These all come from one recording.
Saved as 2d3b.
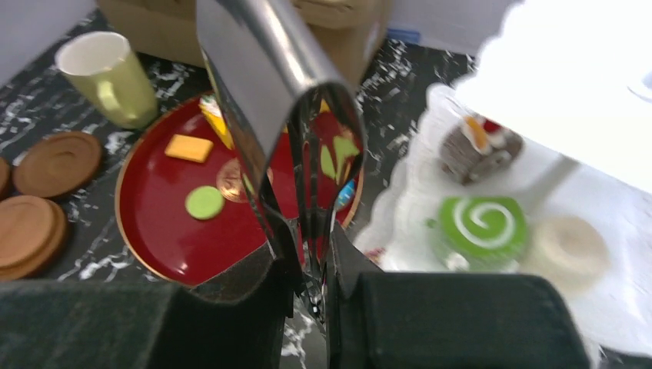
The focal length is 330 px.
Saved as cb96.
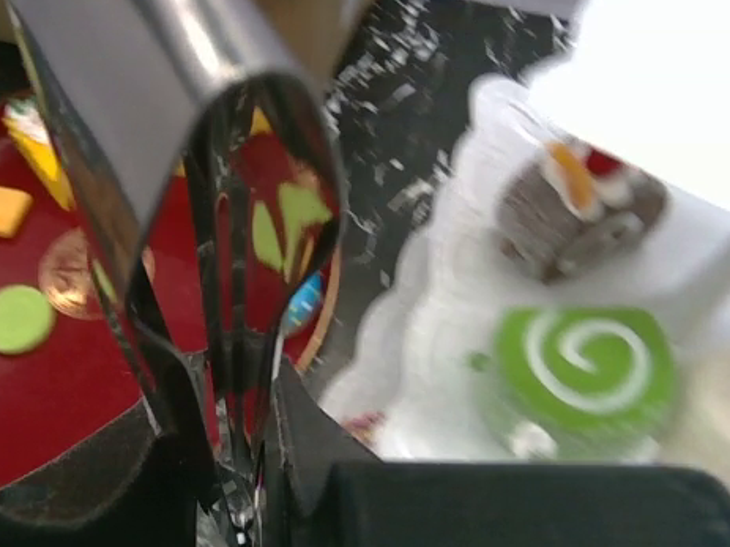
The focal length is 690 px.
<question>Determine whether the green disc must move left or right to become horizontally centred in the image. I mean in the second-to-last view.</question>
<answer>right</answer>
